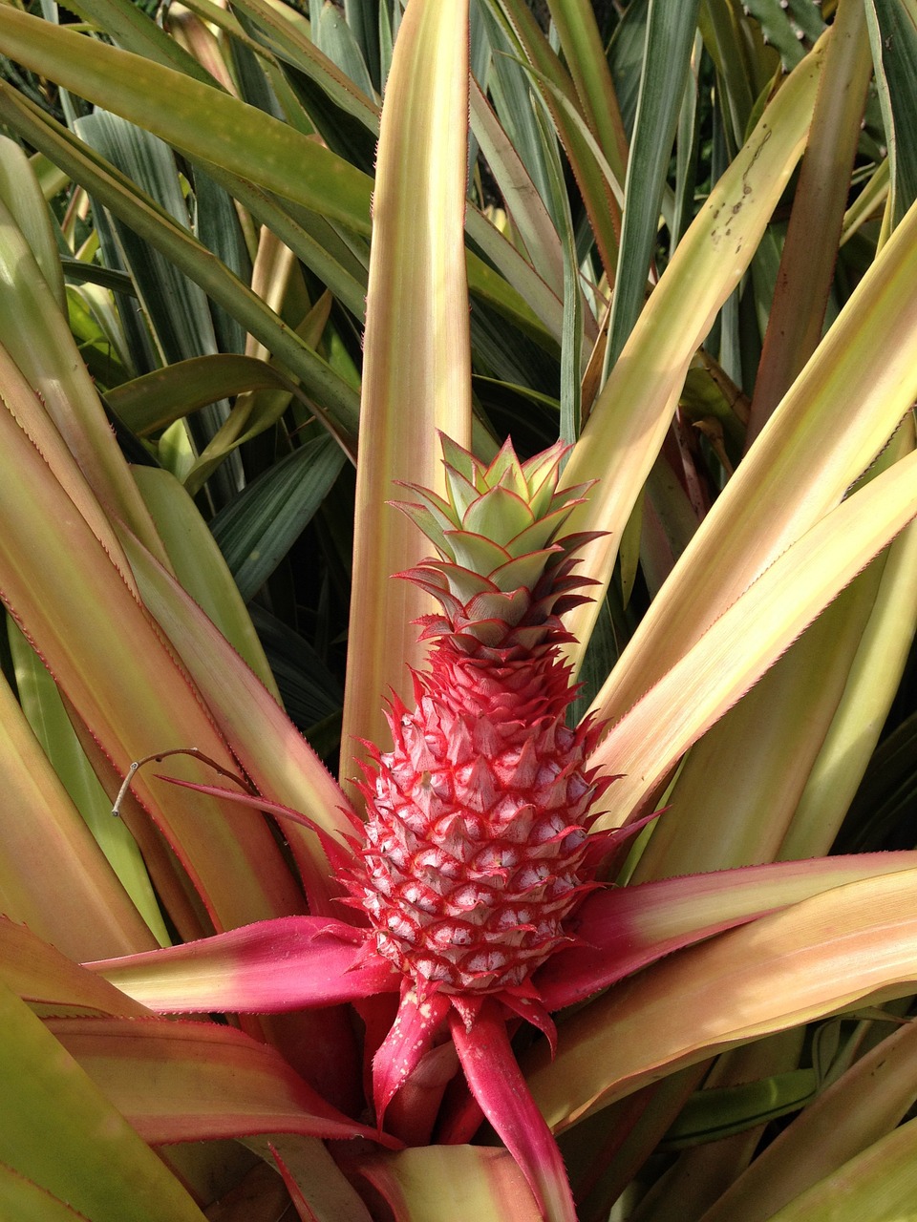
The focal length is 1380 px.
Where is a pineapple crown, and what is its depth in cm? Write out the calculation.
Location: (498, 549)
Edges: (501, 649), (507, 439)
Size in pixels = √((507 − 501)² + (649 − 439)²) = 210 px
Real size ≈ 6.6 cm
Depth = focal length × real size ÷ size in pixels = 1380 × 6.6 ÷ 210 = 43.4 cm
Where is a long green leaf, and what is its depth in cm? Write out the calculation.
Location: (681, 328)
Edges: (579, 657), (818, 51)
Size in pixels = √((818 − 579)² + (657 − 51)²) = 651 px
Real size ≈ 27.4 cm
Depth = focal length × real size ÷ size in pixels = 1380 × 27.4 ÷ 651 = 58.1 cm
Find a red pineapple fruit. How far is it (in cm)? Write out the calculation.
Location: (485, 746)
Edges: (461, 1004), (510, 448)
Size in pixels = √((510 − 461)² + (1004 − 448)²) = 558 px
Real size ≈ 17.8 cm
Depth = focal length × real size ÷ size in pixels = 1380 × 17.8 ÷ 558 = 44.0 cm
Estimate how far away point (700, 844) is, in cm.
51.5
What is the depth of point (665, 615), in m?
0.528
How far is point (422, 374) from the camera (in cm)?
55.9
